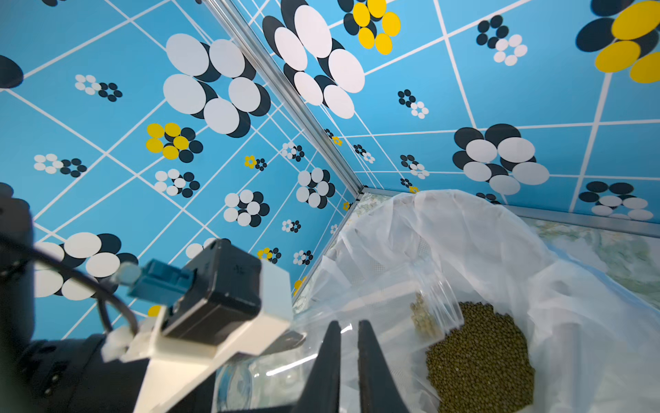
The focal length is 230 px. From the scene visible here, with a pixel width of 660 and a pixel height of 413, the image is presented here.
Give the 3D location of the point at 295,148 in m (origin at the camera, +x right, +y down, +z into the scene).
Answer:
(-0.138, -0.146, 0.671)

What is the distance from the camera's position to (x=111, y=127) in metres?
0.433

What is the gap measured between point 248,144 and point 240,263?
1.784 feet

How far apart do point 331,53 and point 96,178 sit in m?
0.500

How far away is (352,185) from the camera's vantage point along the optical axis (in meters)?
0.796

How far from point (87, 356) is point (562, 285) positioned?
11.26 inches

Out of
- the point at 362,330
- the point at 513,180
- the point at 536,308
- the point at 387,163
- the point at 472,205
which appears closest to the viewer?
the point at 362,330

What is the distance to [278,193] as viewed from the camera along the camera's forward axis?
25.91 inches

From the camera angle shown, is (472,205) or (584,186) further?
(584,186)

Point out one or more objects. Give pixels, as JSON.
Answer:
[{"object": "tipped jar", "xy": [392, 300]}]

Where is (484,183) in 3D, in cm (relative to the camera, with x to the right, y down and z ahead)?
(30.8, -3.8, 50.3)

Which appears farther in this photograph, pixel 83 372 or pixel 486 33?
pixel 486 33

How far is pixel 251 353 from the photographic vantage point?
0.378 ft

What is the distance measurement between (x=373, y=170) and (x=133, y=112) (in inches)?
22.33

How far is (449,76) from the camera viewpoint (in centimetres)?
37.9

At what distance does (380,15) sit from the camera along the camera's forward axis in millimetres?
364

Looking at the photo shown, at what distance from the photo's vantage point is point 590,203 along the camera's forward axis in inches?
15.88

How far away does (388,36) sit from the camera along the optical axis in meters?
0.383
